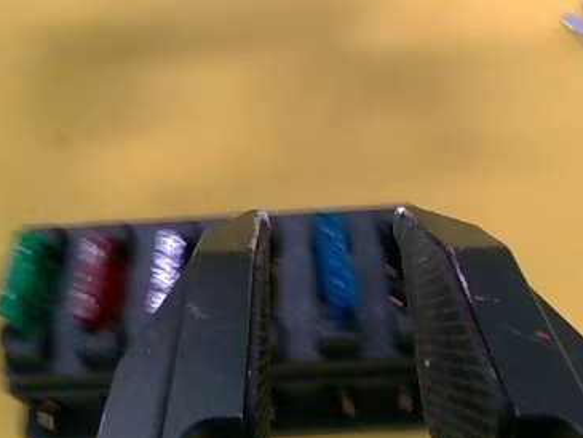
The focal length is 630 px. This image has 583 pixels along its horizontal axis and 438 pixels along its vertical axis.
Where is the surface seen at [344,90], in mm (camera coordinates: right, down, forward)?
(16, -39, 190)

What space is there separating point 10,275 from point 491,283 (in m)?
0.09

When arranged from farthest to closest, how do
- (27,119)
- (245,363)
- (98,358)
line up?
1. (27,119)
2. (98,358)
3. (245,363)

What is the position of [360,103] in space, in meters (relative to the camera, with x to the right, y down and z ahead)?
(0.020, -0.035, 0.188)

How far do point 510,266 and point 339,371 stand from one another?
51 mm

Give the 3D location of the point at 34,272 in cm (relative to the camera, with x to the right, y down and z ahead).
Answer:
(-5.1, 1.0, 12.4)

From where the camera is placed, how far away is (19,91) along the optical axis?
0.19m

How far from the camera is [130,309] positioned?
0.13 metres

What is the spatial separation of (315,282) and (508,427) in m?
0.06

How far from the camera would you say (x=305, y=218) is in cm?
13.0

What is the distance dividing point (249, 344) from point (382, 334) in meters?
0.06

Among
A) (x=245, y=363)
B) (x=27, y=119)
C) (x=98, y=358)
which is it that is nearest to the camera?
(x=245, y=363)

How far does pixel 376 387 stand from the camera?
0.12 metres

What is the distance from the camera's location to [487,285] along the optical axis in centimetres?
7.3

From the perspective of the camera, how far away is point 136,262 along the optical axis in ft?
0.43

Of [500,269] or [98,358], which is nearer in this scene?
[500,269]

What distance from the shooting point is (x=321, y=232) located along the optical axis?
12.7cm

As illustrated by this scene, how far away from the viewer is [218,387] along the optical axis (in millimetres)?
64

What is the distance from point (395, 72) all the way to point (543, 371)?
142mm

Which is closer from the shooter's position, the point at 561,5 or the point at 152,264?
the point at 152,264

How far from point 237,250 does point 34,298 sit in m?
0.06

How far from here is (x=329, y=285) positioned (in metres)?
0.12

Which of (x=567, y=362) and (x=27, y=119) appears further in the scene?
(x=27, y=119)
